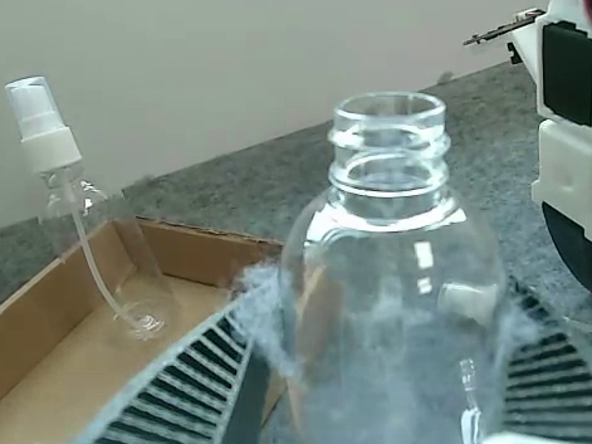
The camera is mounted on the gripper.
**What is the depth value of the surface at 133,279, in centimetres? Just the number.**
29.3

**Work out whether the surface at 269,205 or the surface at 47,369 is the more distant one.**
surface at 269,205

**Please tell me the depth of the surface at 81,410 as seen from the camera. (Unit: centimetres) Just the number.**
28.4

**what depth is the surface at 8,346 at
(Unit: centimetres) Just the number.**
29.3

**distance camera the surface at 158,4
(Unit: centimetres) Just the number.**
39.8

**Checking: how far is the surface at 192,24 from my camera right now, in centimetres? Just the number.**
40.9

